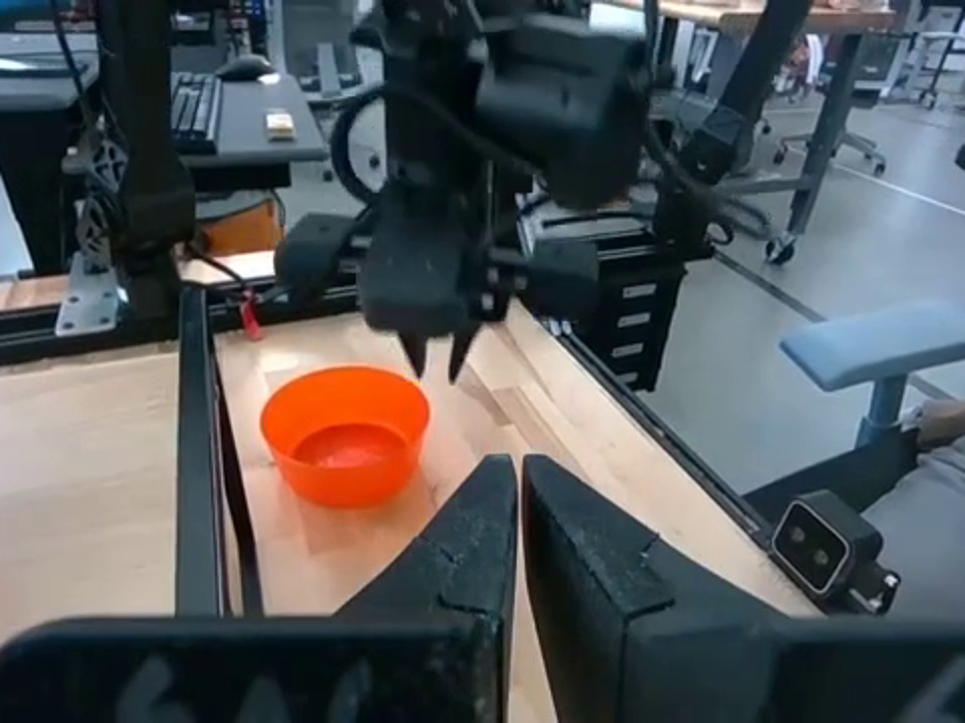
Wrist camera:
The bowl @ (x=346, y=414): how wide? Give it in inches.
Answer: 4.5
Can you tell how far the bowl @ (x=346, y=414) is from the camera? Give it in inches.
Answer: 20.0
